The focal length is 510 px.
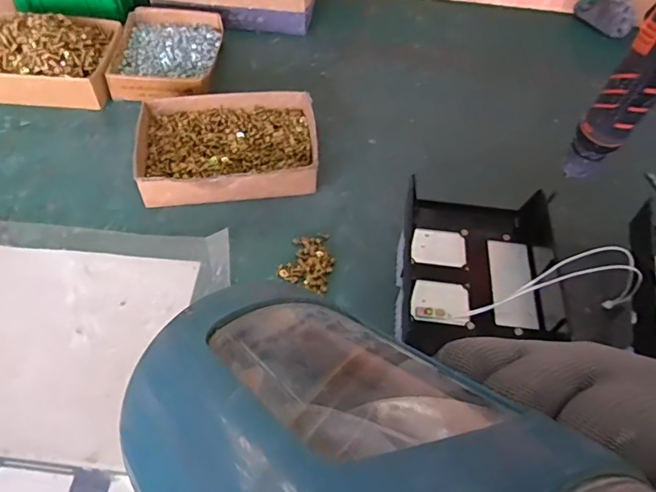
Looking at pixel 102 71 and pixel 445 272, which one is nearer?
pixel 445 272

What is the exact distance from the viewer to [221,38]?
767mm

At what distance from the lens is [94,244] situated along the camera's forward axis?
56.2cm

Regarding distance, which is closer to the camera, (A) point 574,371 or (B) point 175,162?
(A) point 574,371

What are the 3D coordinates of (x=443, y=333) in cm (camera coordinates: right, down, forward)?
(10.5, 8.0, 46.4)

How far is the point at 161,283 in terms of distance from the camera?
1.763 feet

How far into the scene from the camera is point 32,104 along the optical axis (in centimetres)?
68.1

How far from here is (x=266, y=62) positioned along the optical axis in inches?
30.30

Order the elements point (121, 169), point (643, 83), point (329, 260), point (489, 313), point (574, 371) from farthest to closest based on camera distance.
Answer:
point (121, 169), point (329, 260), point (489, 313), point (643, 83), point (574, 371)

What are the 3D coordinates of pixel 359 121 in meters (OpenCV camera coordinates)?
(0.044, -0.172, 0.704)

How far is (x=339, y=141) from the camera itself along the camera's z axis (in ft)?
2.194

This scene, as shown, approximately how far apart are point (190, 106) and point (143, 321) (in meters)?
0.296

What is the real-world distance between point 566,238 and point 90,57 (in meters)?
0.663

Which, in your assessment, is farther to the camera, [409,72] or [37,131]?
[409,72]

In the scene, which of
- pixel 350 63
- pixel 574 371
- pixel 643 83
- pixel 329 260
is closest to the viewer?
pixel 574 371

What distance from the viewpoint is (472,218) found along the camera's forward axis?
1.778ft

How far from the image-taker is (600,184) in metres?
0.709

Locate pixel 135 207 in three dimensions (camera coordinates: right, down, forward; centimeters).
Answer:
(-22.7, -4.6, 59.7)

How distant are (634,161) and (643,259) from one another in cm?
31.1

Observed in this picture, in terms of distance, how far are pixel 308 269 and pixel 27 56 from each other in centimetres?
48.1

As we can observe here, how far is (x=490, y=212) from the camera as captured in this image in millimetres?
543

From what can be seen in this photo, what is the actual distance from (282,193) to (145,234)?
16.3 centimetres

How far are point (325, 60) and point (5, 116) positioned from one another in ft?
1.489
